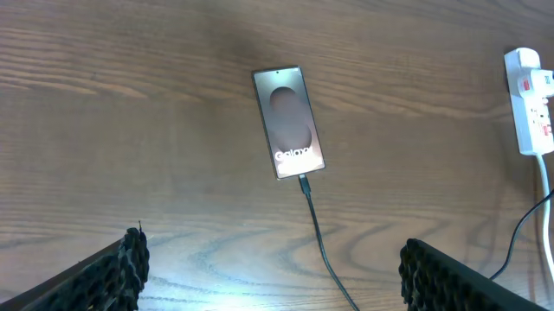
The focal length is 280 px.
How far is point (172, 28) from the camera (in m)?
0.406
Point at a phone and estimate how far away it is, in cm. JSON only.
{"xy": [280, 85], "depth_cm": 42.3}
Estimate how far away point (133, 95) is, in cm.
38.0
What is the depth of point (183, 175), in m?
0.379
